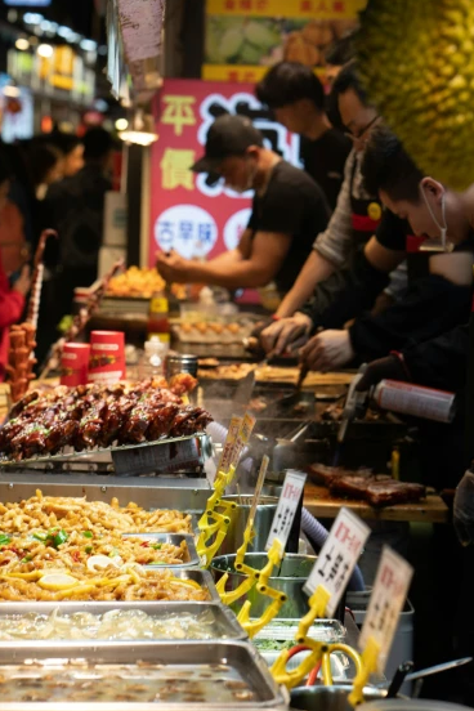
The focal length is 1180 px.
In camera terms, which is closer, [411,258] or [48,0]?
[411,258]

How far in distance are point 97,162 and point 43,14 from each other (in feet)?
58.1

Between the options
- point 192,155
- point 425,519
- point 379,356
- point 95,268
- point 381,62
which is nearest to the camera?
point 381,62

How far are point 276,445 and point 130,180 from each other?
7274mm

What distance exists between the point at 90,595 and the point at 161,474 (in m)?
1.34

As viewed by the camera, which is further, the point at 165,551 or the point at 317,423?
the point at 317,423

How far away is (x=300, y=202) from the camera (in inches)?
307

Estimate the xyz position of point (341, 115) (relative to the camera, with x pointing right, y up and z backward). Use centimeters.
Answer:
(52, 120, -586)

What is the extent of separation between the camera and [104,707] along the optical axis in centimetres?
227

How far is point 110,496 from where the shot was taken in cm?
422

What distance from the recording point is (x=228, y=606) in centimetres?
301

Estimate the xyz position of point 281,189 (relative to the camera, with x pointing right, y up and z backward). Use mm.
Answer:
(295, 1098, -7802)

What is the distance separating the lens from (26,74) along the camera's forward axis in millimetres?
40215

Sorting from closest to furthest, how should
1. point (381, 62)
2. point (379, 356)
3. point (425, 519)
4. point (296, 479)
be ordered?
point (381, 62) < point (296, 479) < point (425, 519) < point (379, 356)

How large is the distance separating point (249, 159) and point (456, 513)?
4.46 meters

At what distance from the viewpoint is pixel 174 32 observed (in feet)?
36.8

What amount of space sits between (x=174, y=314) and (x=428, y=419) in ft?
13.6

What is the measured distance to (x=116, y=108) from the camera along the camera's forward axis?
4482 cm

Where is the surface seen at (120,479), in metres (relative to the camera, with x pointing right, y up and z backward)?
(-0.43, -0.46, -4.33)

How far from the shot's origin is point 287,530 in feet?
9.21

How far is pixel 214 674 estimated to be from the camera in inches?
101

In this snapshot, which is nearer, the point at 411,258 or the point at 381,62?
the point at 381,62

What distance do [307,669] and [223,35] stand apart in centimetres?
908
